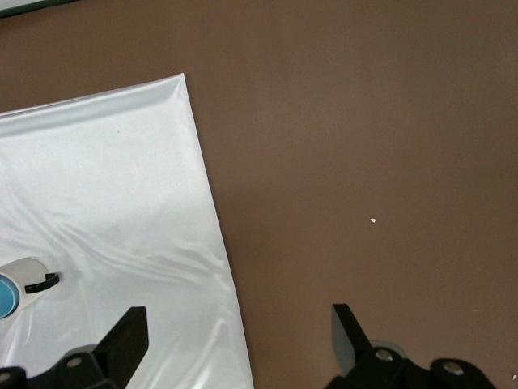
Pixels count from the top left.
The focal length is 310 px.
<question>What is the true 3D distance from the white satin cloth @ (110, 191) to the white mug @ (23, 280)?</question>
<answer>roughly 211 mm</answer>
